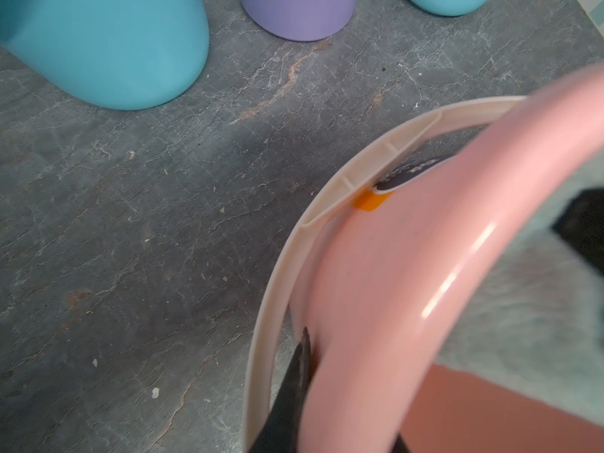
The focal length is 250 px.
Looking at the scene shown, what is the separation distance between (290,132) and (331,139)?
0.050 meters

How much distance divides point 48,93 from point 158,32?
16.8 centimetres

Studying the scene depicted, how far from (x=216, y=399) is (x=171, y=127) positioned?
26.8 centimetres

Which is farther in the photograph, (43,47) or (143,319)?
(143,319)

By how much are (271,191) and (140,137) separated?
0.501 ft

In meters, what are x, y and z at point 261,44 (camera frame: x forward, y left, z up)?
(0.326, 0.050, 0.219)

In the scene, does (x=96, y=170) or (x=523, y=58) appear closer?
(x=96, y=170)

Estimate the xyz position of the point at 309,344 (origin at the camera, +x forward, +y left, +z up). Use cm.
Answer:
(9.2, -0.3, -4.0)

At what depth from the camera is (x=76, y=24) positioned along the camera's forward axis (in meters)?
0.190

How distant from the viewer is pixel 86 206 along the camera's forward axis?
0.277 m

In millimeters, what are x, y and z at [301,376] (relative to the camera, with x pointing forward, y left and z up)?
(77, 0, -42)

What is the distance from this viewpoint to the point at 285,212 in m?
0.283

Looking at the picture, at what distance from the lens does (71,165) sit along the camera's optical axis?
28.5 cm

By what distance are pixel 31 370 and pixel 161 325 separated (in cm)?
10.5

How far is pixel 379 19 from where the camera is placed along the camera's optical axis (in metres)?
0.346

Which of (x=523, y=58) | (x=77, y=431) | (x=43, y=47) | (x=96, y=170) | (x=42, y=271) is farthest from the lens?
(x=523, y=58)

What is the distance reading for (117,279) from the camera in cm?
26.4

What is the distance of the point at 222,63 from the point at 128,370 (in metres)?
0.323

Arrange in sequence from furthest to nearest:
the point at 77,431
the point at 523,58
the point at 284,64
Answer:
1. the point at 523,58
2. the point at 284,64
3. the point at 77,431

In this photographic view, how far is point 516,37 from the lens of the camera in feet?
1.168

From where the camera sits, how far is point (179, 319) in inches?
10.18

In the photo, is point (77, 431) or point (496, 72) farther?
point (496, 72)

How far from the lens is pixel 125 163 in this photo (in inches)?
11.33
